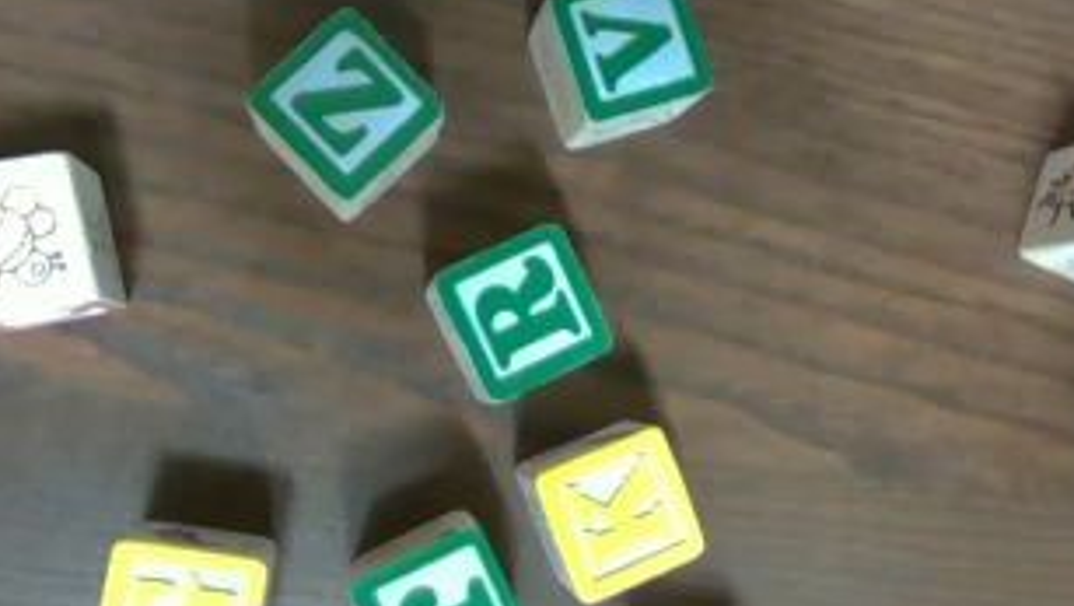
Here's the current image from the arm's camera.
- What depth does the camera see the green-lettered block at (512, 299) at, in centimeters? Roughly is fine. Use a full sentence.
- Relative to the camera, the green-lettered block at (512, 299) sits at a depth of 24cm.
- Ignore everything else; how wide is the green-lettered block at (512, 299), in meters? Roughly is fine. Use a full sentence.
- The true width of the green-lettered block at (512, 299) is 0.03m.
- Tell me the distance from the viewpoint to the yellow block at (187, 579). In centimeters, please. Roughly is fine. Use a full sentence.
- The yellow block at (187, 579) sits 22cm from the camera.
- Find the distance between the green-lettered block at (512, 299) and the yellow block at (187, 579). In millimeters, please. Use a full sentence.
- Measured point to point, the green-lettered block at (512, 299) and the yellow block at (187, 579) are 86mm apart.
